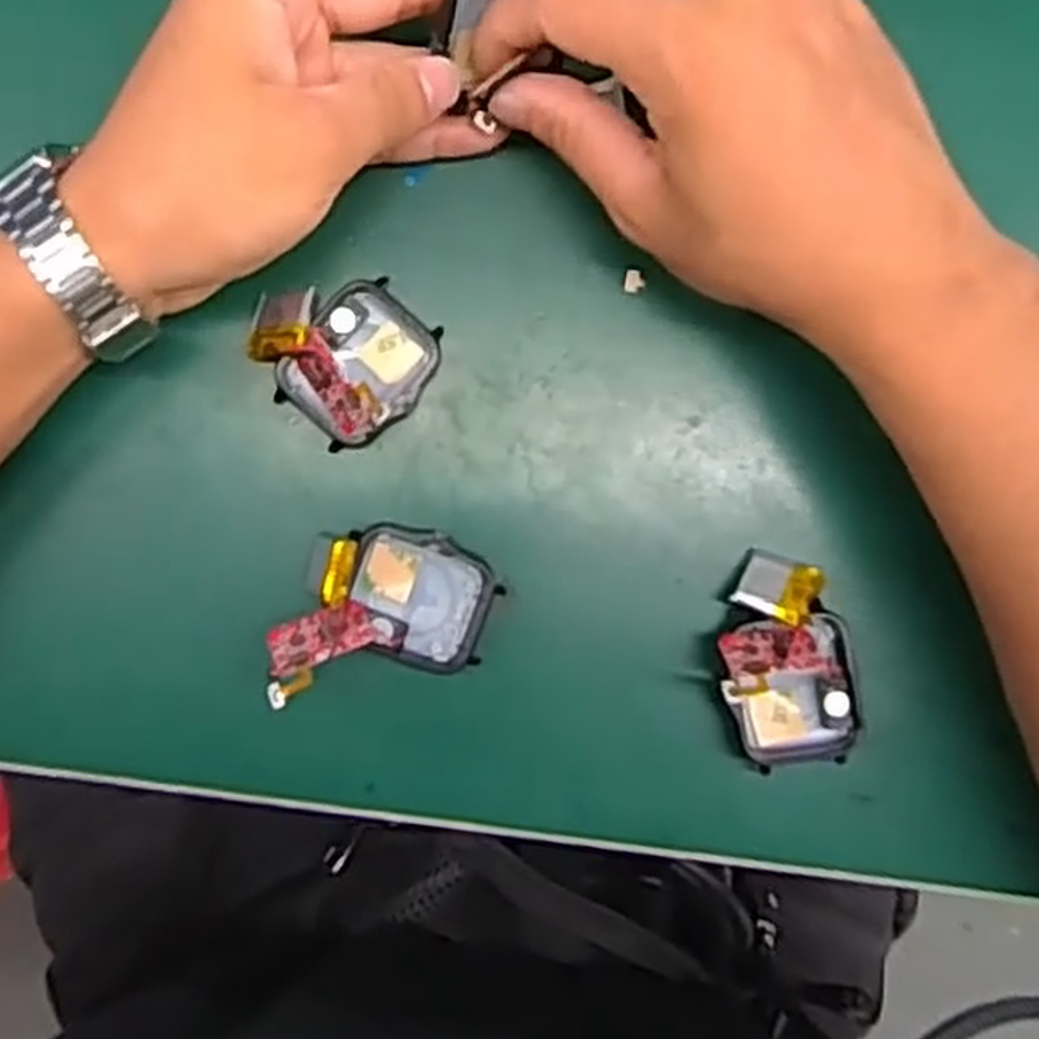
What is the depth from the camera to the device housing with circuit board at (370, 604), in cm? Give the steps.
Opposite edges: (266, 639), (506, 589)
Actual size across the view ~ 7.3 cm
Size in the image = sqrt((506 - 266)**2 + (639 - 589)**2) = 245 px
Focal length ~ 1150 px
Depth = focal length * actual size / size in the image = 1150 * 7.3 / 245 = 34.3 cm
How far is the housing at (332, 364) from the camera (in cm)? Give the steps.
Opposite edges: (267, 298), (402, 421)
Actual size across the view ~ 5.4 cm
Size in the image = sqrt((402 - 267)**2 + (421 - 298)**2) = 183 px
Depth = focal length * actual size / size in the image = 1150 * 5.4 / 183 = 33.9 cm
